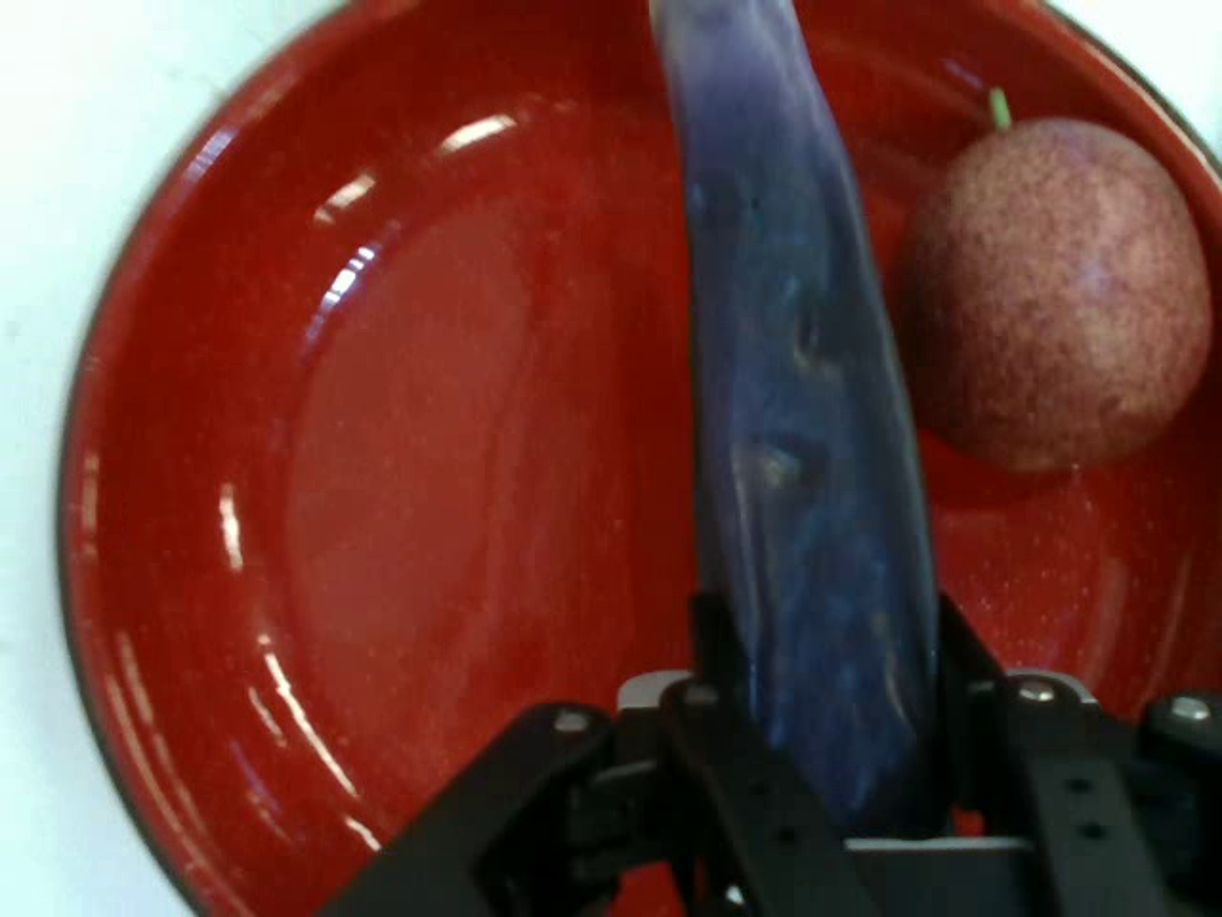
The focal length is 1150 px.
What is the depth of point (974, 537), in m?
0.245
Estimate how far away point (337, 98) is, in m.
0.258
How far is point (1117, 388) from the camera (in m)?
0.199
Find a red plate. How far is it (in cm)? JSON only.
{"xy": [231, 499], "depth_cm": 25.6}
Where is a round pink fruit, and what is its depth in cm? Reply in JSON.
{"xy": [1047, 293], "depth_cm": 20.1}
